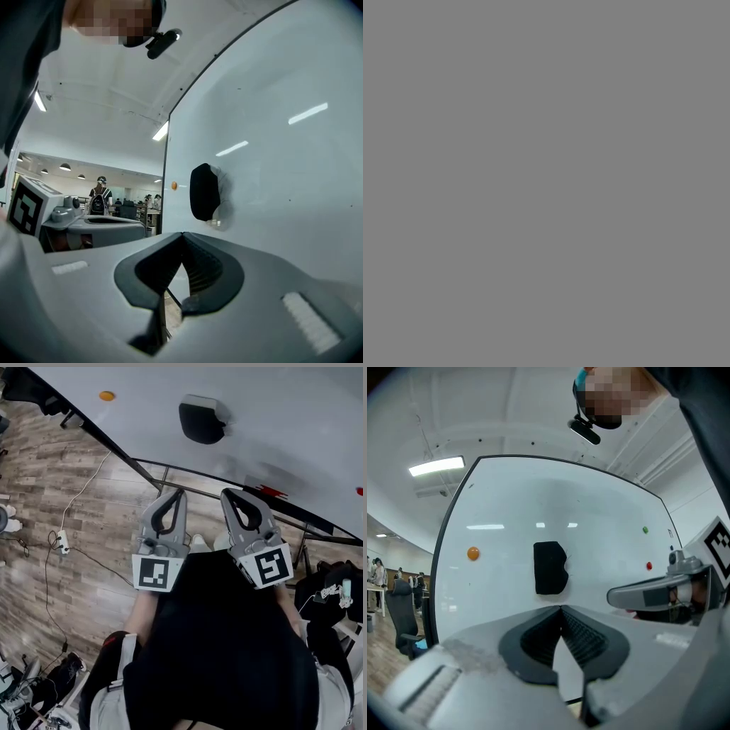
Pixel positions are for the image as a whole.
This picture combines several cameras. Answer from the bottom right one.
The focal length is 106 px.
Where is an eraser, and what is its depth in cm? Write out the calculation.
Position in the image: (550, 568)
Opposite edges: (550, 541), (552, 593)
Size in the image = √((552 − 550)² + (593 − 541)²) = 52 px
Actual size ≈ 12.2 cm
Distance = focal length × actual size ÷ size in the image = 106 × 12.2 ÷ 52 = 24.9 cm
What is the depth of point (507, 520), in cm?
26.3
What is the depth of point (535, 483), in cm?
32.3
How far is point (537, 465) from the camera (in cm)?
36.1
